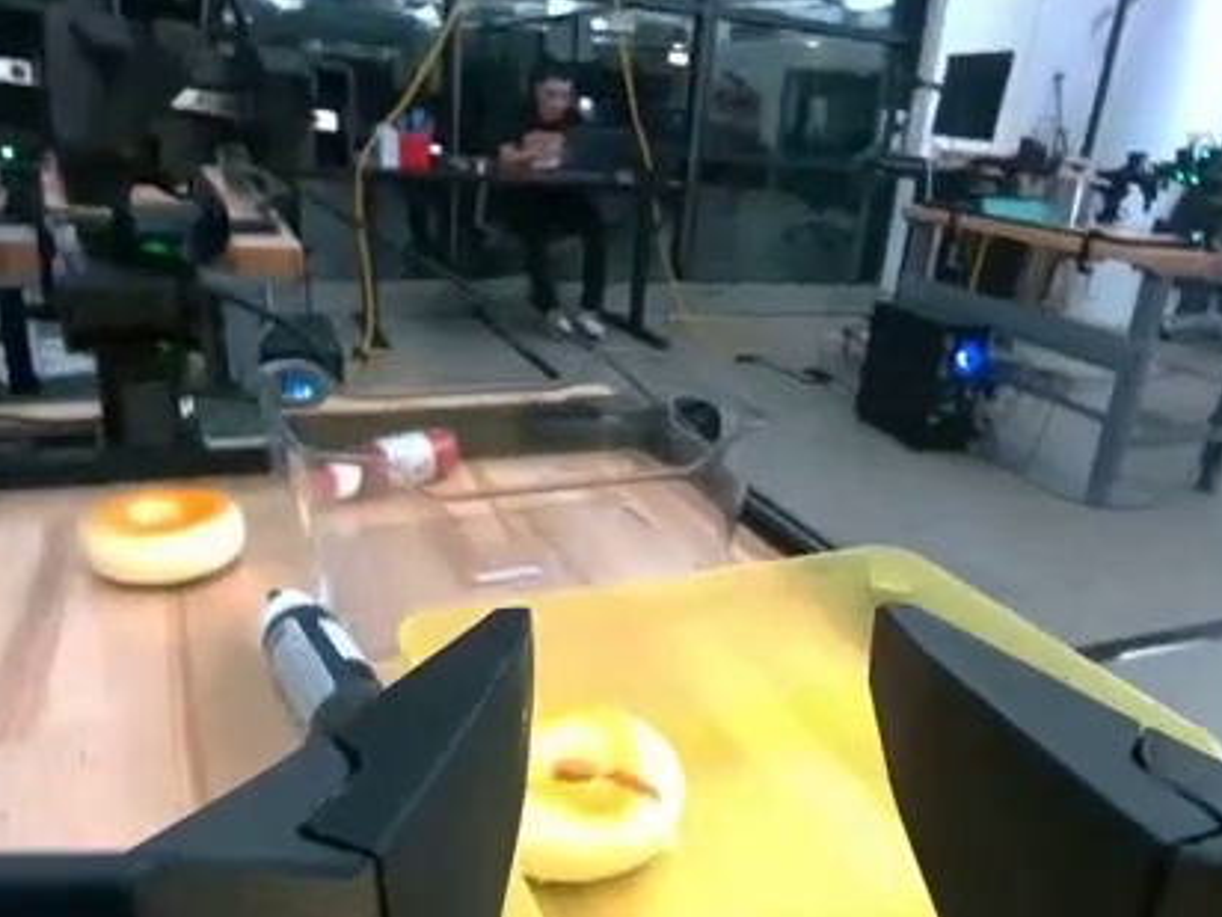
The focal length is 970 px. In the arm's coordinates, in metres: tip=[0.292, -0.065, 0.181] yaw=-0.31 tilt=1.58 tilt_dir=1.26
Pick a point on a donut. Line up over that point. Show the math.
Donut: at (591, 793)
Where the gripper would land: below the picture
Offset right in the picture ≈ -0.019 m
Offset up in the picture ≈ 0.190 m
Picture right, in the arm's axes = (cos(yaw), sin(yaw)) = (cos(-0.31), sin(-0.31)) = (0.952, -0.305)
Picture up, in the arm's axes = (-sin(yaw), cos(yaw)) = (0.305, 0.952)
Move = offset right × picture right + offset up × picture up = -0.019 × (0.952, -0.305) + 0.190 × (0.305, 0.952) = (0.040, 0.187) m
Goal = tip + move = (0.292, -0.065) + (0.040, 0.187) = (0.332, 0.122) m
Distance to move = √(0.040² + 0.187²) = 0.191 m
Lined up before moving (within 0.02 m)? 0.191 ≥ 0.02, so no
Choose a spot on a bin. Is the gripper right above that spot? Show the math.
Bin: at (802, 725)
Where the gripper would land: below the picture
Offset right in the picture ≈ 0.074 m
Offset up in the picture ≈ 0.283 m
Picture right, in the arm's axes = (cos(yaw), sin(yaw)) = (cos(-0.31), sin(-0.31)) = (0.952, -0.305)
Picture up, in the arm's axes = (-sin(yaw), cos(yaw)) = (0.305, 0.952)
Move = offset right × picture right + offset up × picture up = 0.074 × (0.952, -0.305) + 0.283 × (0.305, 0.952) = (0.157, 0.247) m
Goal = tip + move = (0.292, -0.065) + (0.157, 0.247) = (0.449, 0.182) m
Distance to move = √(0.157² + 0.247²) = 0.293 m
Lined up (within 0.02 m)? 0.293 ≥ 0.02, so no
